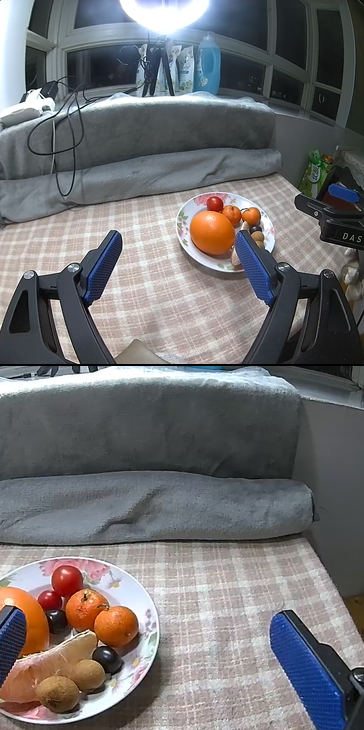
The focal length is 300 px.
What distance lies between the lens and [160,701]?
0.706 feet

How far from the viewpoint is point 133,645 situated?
23.5 centimetres

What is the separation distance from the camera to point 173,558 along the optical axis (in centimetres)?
35.7

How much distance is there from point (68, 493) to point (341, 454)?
40.6 cm

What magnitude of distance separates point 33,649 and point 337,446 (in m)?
0.463

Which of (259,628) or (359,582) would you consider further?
(359,582)

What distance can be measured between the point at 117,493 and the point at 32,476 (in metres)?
0.125

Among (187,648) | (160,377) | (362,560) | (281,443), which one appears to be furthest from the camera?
(362,560)

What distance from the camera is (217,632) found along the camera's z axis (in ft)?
0.900

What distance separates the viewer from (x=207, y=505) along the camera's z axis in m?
0.363

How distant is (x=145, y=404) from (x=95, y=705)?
12.45 inches

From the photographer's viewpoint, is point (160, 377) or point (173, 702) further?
point (160, 377)

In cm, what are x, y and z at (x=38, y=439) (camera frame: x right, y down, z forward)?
(-18.0, -13.8, 32.5)

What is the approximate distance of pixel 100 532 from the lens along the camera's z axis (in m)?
0.357

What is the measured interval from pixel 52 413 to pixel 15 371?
32.50 inches

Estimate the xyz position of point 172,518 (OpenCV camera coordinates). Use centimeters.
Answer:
(-1.1, -3.7, 36.5)

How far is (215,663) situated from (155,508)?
0.202 metres

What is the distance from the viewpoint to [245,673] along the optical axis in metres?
0.241

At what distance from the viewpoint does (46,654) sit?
0.644 feet

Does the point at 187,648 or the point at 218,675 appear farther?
the point at 187,648

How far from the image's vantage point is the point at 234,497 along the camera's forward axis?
371 millimetres

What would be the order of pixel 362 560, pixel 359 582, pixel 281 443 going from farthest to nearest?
pixel 359 582 → pixel 362 560 → pixel 281 443

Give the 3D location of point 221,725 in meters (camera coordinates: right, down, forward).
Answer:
(0.034, 0.139, 0.201)
